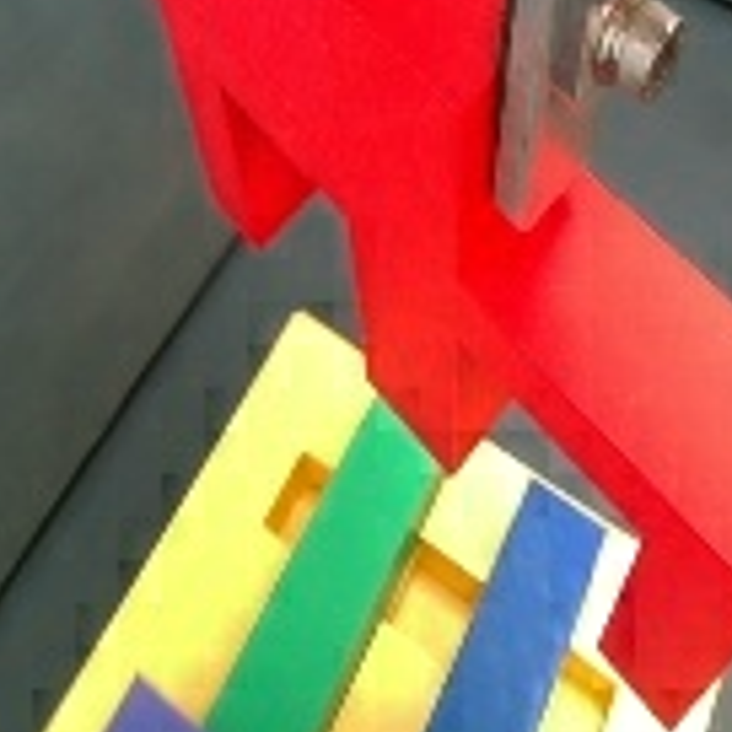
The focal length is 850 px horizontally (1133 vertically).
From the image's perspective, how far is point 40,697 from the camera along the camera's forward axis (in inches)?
16.18

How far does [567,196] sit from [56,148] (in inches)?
13.61

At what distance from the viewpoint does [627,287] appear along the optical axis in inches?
5.95

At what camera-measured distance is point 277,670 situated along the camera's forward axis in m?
0.331

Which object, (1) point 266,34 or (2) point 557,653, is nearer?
(1) point 266,34

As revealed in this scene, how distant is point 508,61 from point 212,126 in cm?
11.5

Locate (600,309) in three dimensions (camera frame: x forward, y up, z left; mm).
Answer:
(150, 8, -42)

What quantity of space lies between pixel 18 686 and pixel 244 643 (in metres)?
0.143

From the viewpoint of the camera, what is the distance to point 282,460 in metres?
0.396

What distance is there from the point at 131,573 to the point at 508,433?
0.202 metres

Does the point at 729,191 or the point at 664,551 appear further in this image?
the point at 729,191

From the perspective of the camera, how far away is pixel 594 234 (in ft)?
0.511

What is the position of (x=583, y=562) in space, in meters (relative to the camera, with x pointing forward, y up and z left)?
(0.345, -0.059, -0.089)

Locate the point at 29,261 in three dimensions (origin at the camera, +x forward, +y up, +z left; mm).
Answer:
(430, 40, 169)

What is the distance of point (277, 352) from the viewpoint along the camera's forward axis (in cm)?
41.7

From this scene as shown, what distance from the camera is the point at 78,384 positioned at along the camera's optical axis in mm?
448

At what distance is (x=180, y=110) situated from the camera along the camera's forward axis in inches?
18.83

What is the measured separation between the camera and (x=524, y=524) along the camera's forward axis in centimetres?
35.2

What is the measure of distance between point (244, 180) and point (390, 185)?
3.22 inches

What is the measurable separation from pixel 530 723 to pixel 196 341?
0.832 ft

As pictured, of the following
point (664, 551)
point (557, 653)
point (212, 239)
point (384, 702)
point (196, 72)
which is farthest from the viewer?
point (212, 239)

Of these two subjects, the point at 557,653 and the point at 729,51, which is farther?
the point at 729,51

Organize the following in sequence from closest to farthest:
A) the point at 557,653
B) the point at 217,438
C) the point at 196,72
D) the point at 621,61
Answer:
the point at 621,61, the point at 196,72, the point at 557,653, the point at 217,438
